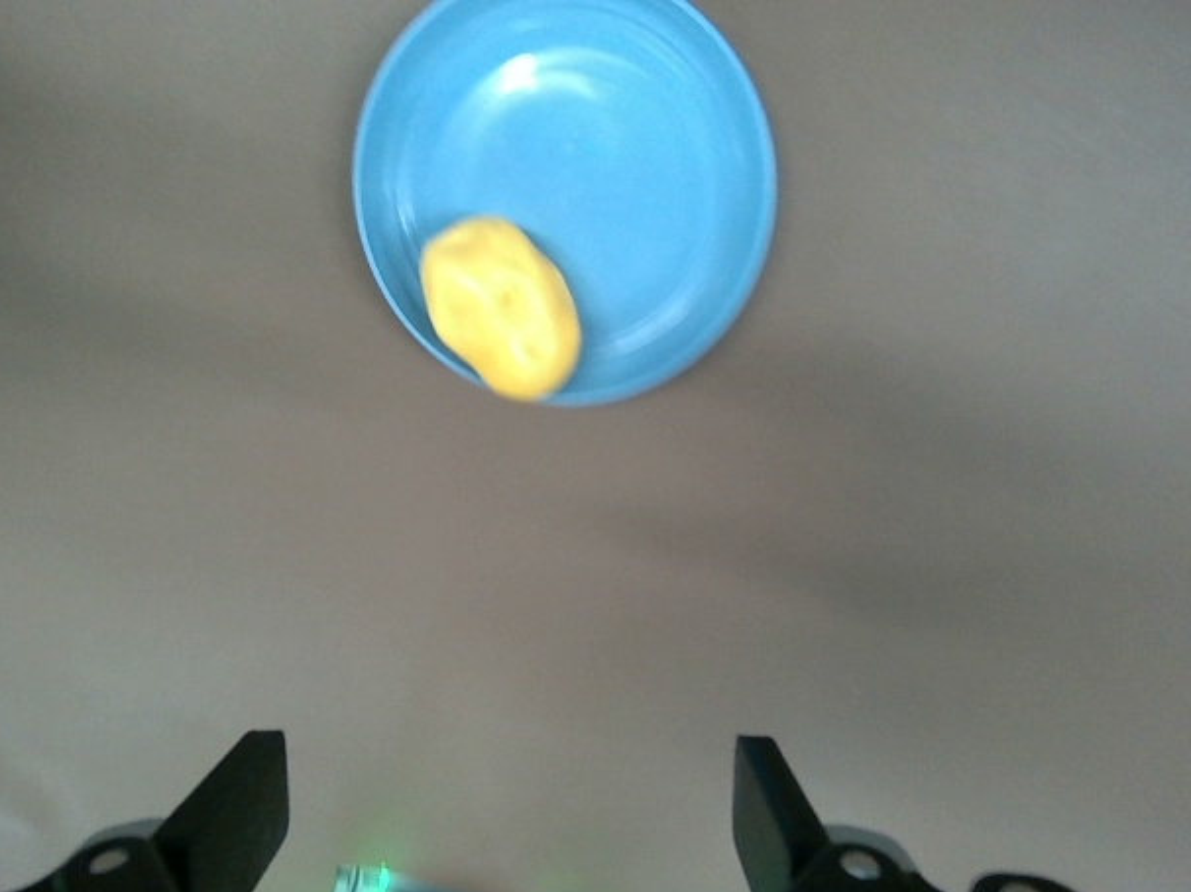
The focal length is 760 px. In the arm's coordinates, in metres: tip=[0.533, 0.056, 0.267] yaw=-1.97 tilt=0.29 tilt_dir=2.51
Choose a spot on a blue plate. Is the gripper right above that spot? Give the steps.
Blue plate: pixel (649, 169)
Going straight down, the gripper lands at: (573, 397)
Error right in the image ≈ 0.037 m
Error up in the image ≈ 0.110 m
Image right, in the arm's axes = (cos(yaw), sin(yaw)) = (cos(-1.97), sin(-1.97)) = (-0.389, -0.921)
Image up, in the arm's axes = (-sin(yaw), cos(yaw)) = (0.921, -0.389)
Move = error right × image right + error up × image up = 0.037 × (-0.389, -0.921) + 0.110 × (0.921, -0.389) = (0.087, -0.077) m
Goal = tip + move = (0.533, 0.056) + (0.087, -0.077) = (0.620, -0.021) m
Length of the move = √(0.087² + (-0.077)²) = 0.116 m
Lined up (within 0.02 m)? 0.116 ≥ 0.02, so no
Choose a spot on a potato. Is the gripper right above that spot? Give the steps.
Potato: pixel (502, 305)
Going straight down, the gripper lands at: (573, 397)
Error right in the image ≈ -0.031 m
Error up in the image ≈ 0.053 m
Image right, in the arm's axes = (cos(yaw), sin(yaw)) = (cos(-1.97), sin(-1.97)) = (-0.389, -0.921)
Image up, in the arm's axes = (-sin(yaw), cos(yaw)) = (0.921, -0.389)
Move = error right × image right + error up × image up = -0.031 × (-0.389, -0.921) + 0.053 × (0.921, -0.389) = (0.061, 0.008) m
Goal = tip + move = (0.533, 0.056) + (0.061, 0.008) = (0.594, 0.064) m
Length of the move = √(0.061² + 0.008²) = 0.062 m
Lined up (within 0.02 m)? 0.062 ≥ 0.02, so no
